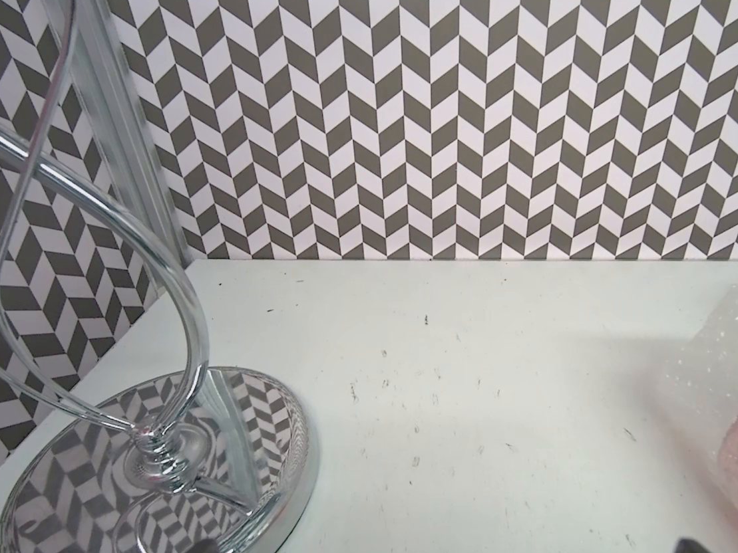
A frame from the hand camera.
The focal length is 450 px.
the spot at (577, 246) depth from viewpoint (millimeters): 491
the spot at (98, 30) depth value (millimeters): 424
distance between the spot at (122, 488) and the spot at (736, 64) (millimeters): 590
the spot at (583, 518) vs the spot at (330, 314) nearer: spot at (583, 518)
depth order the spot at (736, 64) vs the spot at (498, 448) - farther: spot at (736, 64)
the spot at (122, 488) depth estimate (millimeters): 260
